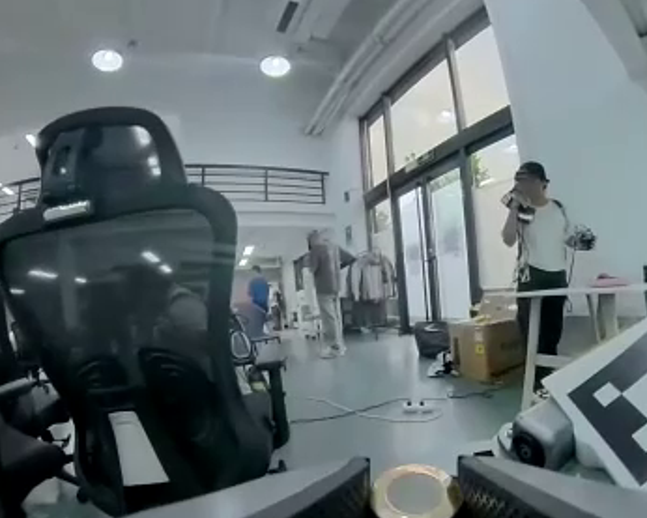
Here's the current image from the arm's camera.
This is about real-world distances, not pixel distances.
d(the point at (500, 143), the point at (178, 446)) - 12 feet
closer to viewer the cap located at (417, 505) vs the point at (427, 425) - the cap located at (417, 505)
